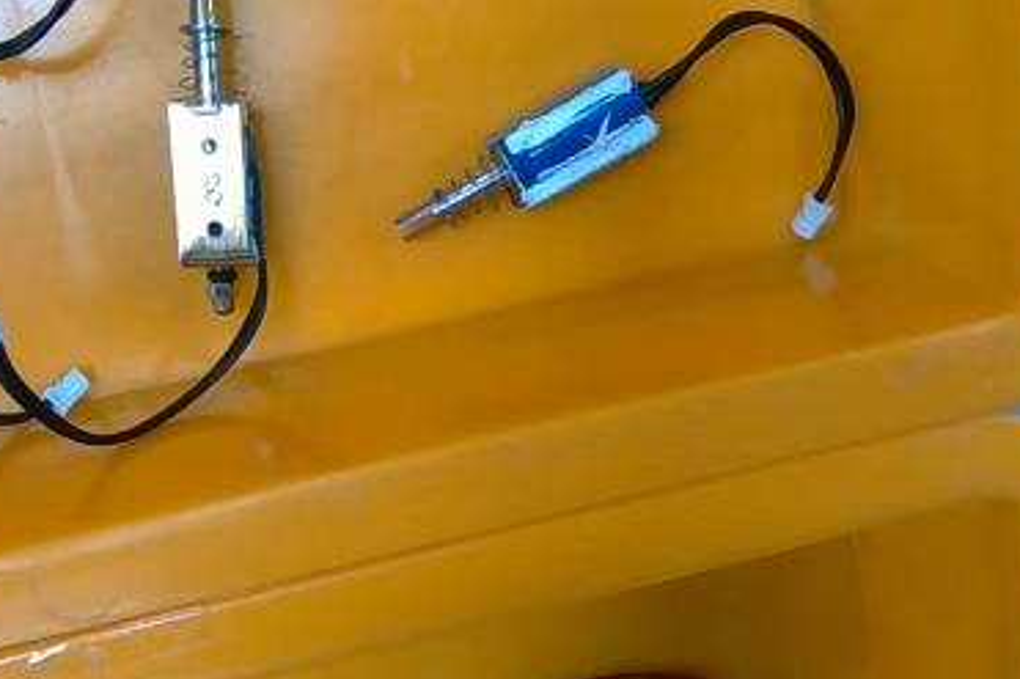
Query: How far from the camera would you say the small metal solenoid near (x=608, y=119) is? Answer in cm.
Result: 20.3 cm
